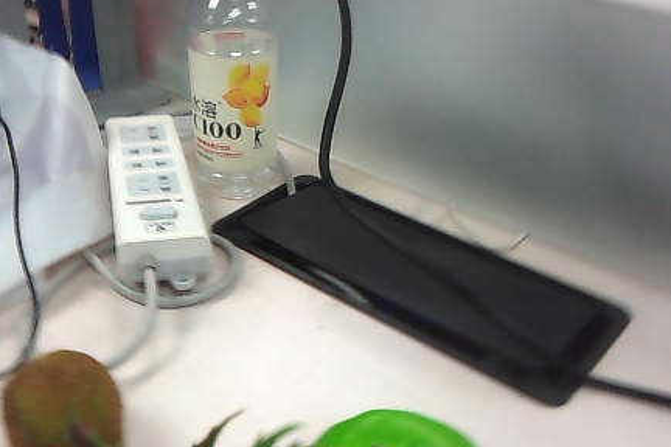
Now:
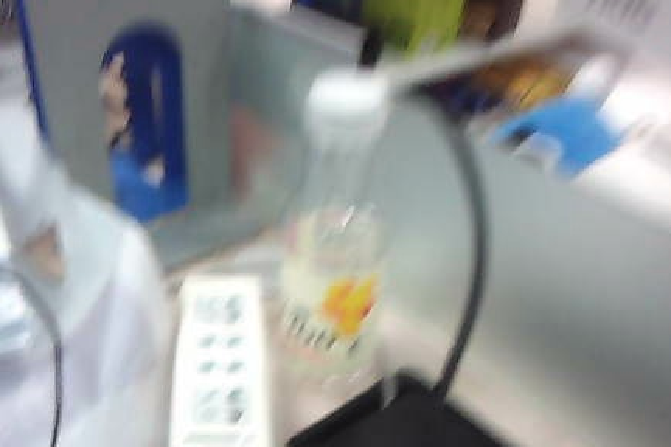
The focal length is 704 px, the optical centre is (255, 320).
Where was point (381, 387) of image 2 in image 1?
[285, 185]
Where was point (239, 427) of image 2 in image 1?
[170, 195]
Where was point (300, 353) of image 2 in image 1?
[214, 150]
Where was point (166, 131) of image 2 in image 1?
[74, 14]
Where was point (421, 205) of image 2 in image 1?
[299, 32]
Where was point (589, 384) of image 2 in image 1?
[445, 148]
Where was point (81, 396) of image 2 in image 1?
[33, 183]
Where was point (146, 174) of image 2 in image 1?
hidden
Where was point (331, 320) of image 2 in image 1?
[236, 112]
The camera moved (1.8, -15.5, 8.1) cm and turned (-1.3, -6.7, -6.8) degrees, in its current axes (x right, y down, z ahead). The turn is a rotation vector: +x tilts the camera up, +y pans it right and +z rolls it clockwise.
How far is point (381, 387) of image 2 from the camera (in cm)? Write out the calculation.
Match in image 1: (285, 185)
Lens distortion: small
Without the rotation = (285, 185) rotated by (1.3, 6.7, 6.8) degrees = (386, 176)
Parallax in y = 176 - 387 = -211 px
Pixels from centre = 176 - 320 = -144 px
Depth = (focal length · move down - pixels from centre · move ahead) / parallax = (704 · (-15.5) - (-144) · 8.1) / (-211) = (-10912 - (-1166.4)) / (-211) = -9745.6 / (-211) = 46.2 cm
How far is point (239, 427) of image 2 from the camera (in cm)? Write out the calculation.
Match in image 1: (170, 195)
Lens distortion: small
Without the rotation = (170, 195) rotated by (1.3, 6.7, 6.8) degrees = (269, 175)
Parallax in y = 175 - 427 = -252 px
Pixels from centre = 175 - 320 = -145 px
Depth = (focal length · move down - pixels from centre · move ahead) / parallax = (704 · (-15.5) - (-145) · 8.1) / (-252) = (-10912 - (-1174.5)) / (-252) = -9737.5 / (-252) = 38.6 cm
